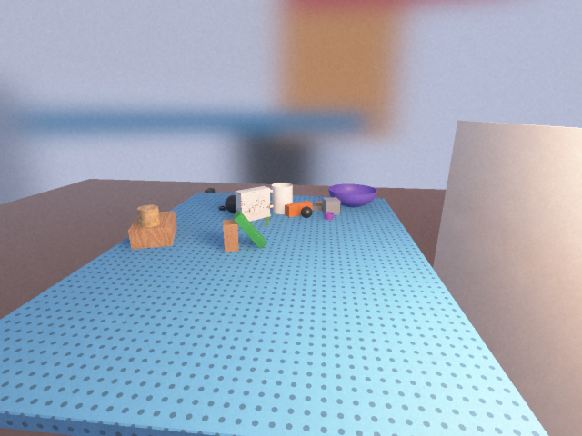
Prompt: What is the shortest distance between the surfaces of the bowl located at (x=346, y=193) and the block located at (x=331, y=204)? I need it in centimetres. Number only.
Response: 1.8

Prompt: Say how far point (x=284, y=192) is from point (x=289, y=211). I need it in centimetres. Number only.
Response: 7.5

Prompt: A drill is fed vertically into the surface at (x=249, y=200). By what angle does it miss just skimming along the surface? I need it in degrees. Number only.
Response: 2

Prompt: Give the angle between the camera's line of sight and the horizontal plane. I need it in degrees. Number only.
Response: 19

